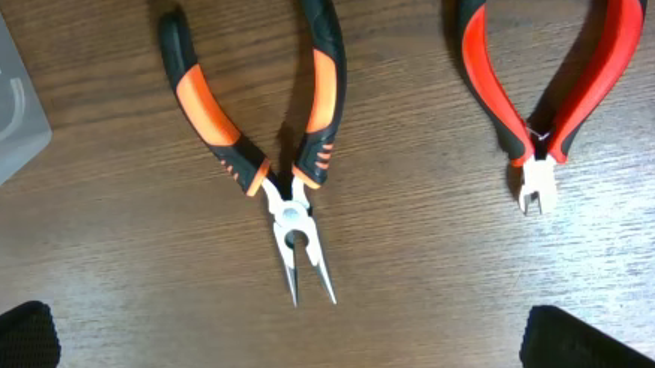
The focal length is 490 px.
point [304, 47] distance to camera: 21.3 cm
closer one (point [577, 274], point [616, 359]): point [616, 359]
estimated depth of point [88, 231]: 26.5 cm
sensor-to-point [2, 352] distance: 7.6 cm
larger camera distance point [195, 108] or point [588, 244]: point [588, 244]
